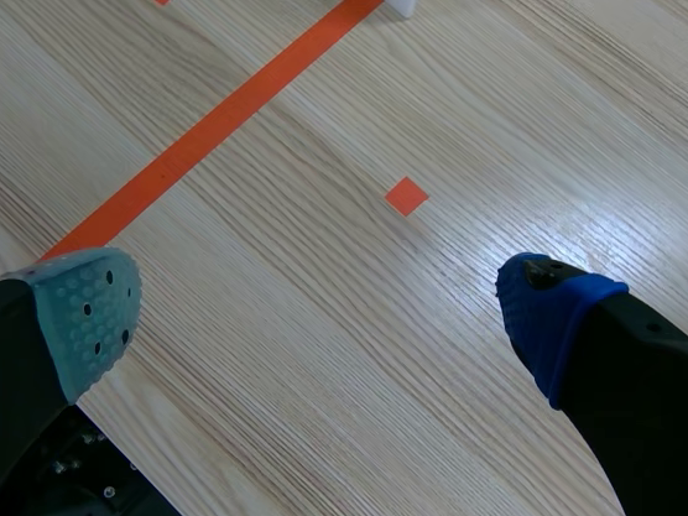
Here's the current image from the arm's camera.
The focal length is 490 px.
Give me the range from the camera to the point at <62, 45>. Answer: 32.1 cm
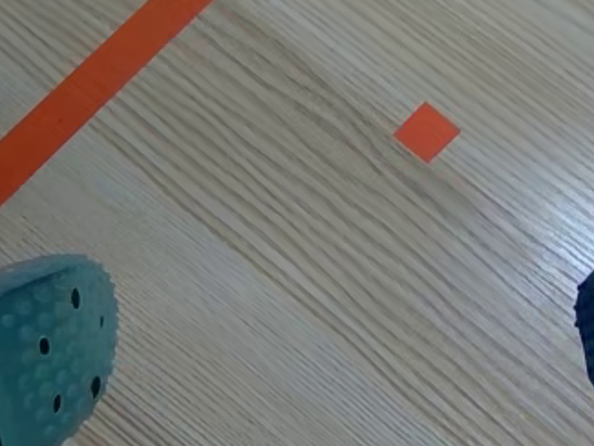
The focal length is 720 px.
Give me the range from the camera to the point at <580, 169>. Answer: 28.0 cm
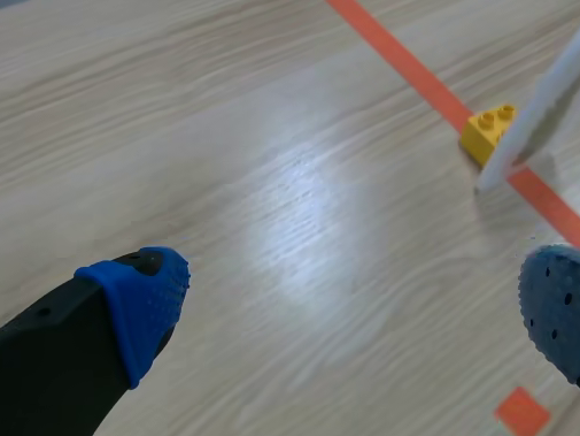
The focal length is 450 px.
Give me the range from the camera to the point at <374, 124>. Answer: 28.3 cm
